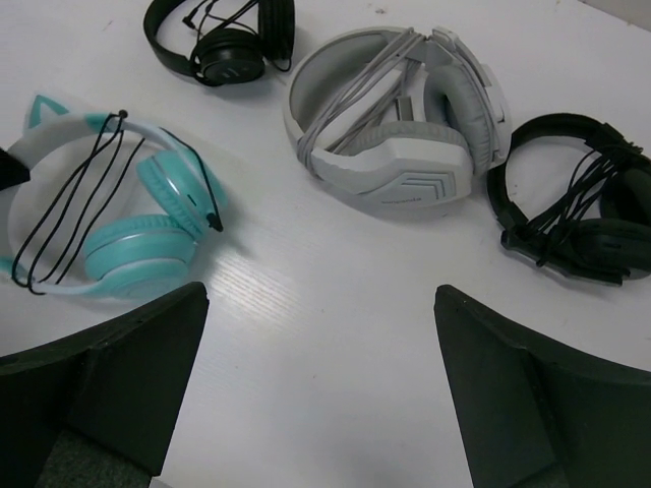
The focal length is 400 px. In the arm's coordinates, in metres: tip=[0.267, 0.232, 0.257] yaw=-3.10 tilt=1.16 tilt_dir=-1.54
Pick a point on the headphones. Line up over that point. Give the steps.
Headphones: pixel (405, 163)
Where the gripper would land: (321, 333)
Gap right in the picture ≈ 0.068 m
Gap up in the picture ≈ 0.133 m
Picture right, in the arm's axes = (cos(yaw), sin(yaw)) = (cos(-3.10), sin(-3.10)) = (-0.999, -0.042)
Picture up, in the arm's axes = (-sin(yaw), cos(yaw)) = (0.042, -0.999)
Move = gap right * picture right + gap up * picture up = 0.068 * (-0.999, -0.042) + 0.133 * (0.042, -0.999) = (-0.062, -0.136) m
New position = tip + move = (0.267, 0.232) + (-0.062, -0.136) = (0.205, 0.096) m
Length of the move = sqrt((-0.062)^2 + (-0.136)^2) = 0.149 m
Lined up to begin with (within 0.02 m)? 0.149 >= 0.02, so no
